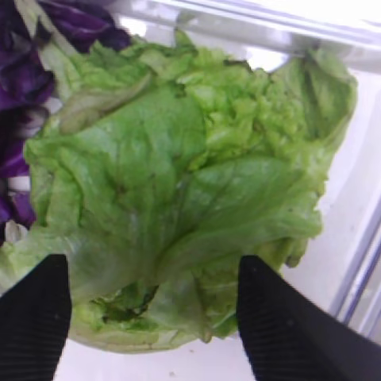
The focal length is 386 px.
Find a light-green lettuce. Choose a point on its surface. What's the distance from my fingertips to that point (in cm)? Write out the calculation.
Where the fingertips would meet: at (154, 285), depth ≈ 11.9 cm
Light-green lettuce: at (176, 182), depth ≈ 12.3 cm
Forward = object depth − fingertip depth = 12.3 − 11.9 = 0.4 cm
Right of the fingertips ≈ 0.7 cm
Down from the fingertips ≈ -3.2 cm
Distance = √(forward² + right² + down²) = √(0.4² + 0.7² + (-3.2)²) = 3.3 cm
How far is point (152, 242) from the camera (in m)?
0.127
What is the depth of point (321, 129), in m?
0.123
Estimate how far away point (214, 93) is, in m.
0.123
